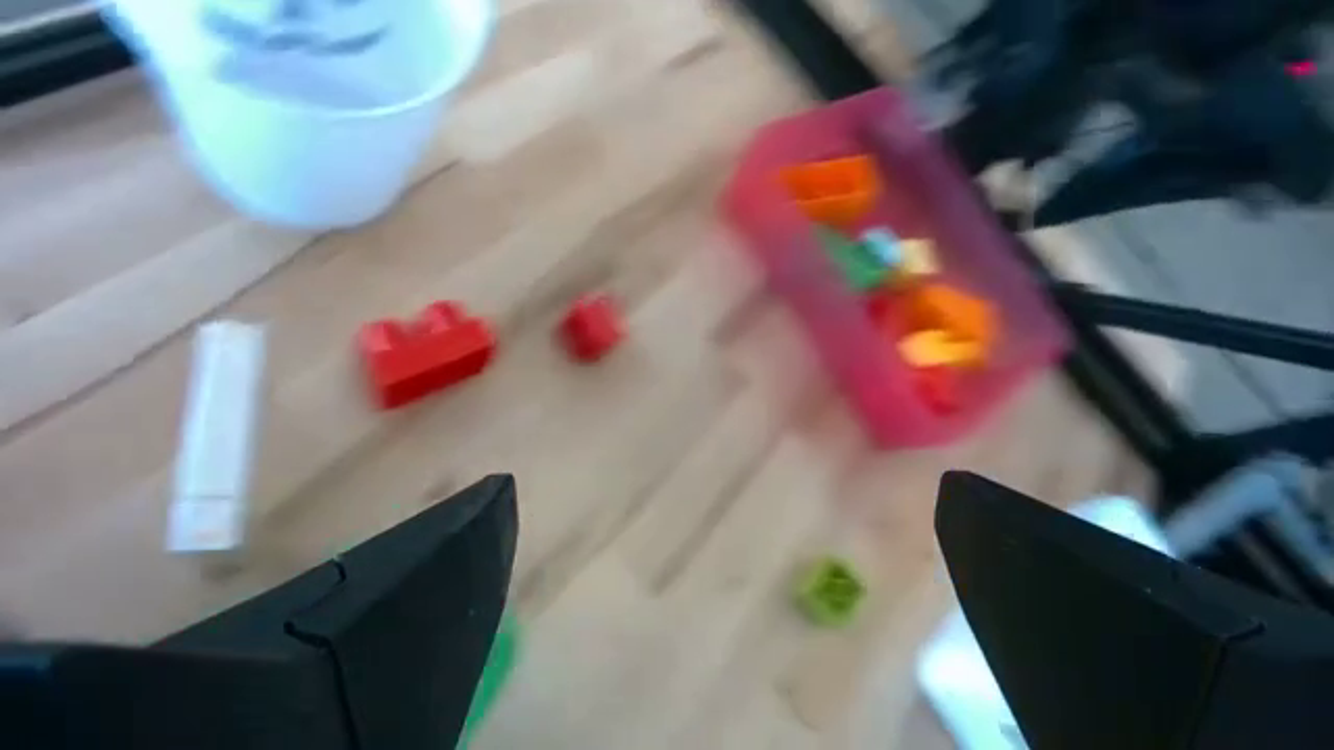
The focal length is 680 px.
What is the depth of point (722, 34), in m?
0.577
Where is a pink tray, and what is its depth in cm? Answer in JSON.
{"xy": [928, 207], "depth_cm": 58.9}
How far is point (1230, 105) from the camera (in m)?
0.260
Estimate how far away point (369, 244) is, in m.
0.379
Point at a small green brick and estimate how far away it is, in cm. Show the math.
Position in the image: (830, 590)
Edges: (807, 615), (854, 567)
Apparent size = √((854 - 807)² + (615 - 567)²) = 67 px
Real size ≈ 4.1 cm
Depth = focal length · real size / apparent size = 680 · 4.1 / 67 = 41.6 cm
